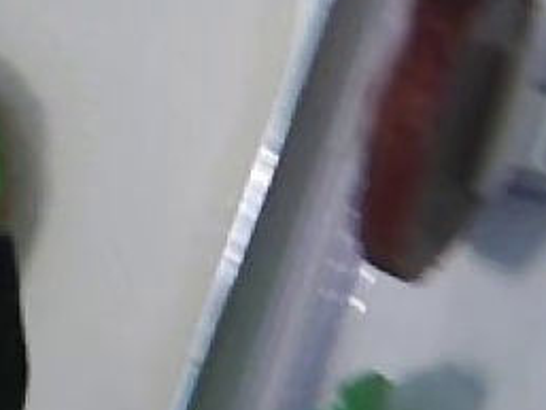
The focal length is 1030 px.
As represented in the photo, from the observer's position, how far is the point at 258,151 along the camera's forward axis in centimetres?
31.9

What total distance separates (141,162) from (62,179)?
0.091 feet

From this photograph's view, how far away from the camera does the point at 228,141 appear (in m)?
0.323

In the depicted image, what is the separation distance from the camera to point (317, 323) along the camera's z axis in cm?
31.0

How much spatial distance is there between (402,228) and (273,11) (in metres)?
0.126

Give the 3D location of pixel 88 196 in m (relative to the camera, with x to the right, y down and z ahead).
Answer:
(-0.058, -0.003, 0.338)

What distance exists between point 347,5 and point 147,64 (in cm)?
6.8

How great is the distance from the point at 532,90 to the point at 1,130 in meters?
0.184

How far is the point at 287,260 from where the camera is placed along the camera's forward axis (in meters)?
0.315

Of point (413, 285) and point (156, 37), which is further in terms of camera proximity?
point (156, 37)

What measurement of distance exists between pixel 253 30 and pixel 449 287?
100 millimetres

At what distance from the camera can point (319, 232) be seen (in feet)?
1.024

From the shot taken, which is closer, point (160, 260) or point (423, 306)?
point (423, 306)

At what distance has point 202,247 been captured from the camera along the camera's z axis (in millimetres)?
324

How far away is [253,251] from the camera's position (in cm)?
31.8

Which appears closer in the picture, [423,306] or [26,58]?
[423,306]

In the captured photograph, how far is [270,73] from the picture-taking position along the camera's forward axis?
0.320m

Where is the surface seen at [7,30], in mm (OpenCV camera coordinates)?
(-89, -59, 355)

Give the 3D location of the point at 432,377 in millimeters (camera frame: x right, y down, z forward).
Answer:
(45, 48, 297)

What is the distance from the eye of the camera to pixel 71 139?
342 mm

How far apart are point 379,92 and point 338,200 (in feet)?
0.333
